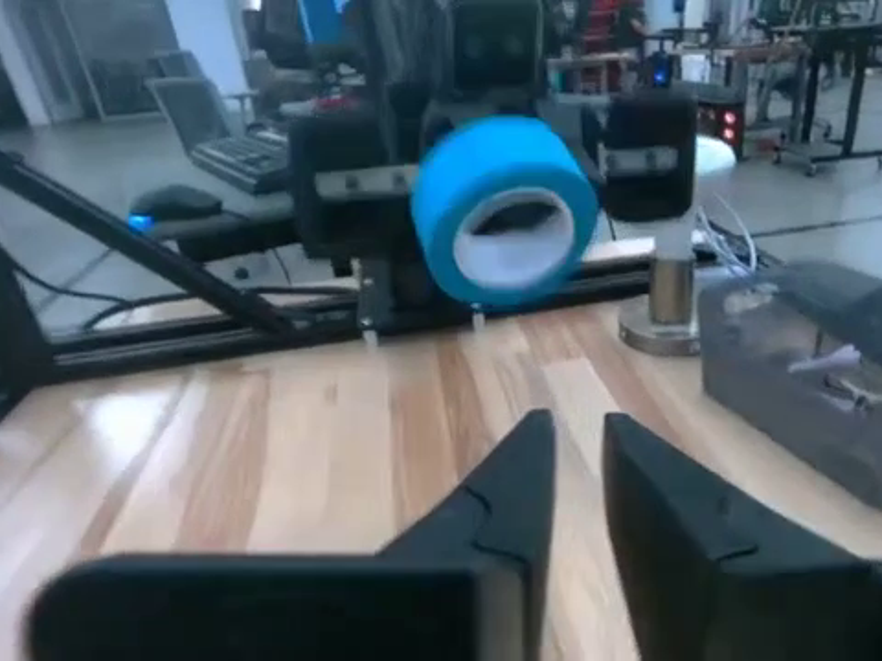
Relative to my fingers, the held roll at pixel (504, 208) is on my left.
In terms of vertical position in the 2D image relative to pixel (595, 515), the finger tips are further up.
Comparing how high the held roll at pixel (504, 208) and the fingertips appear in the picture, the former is higher.
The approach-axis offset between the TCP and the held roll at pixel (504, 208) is 3.8in.
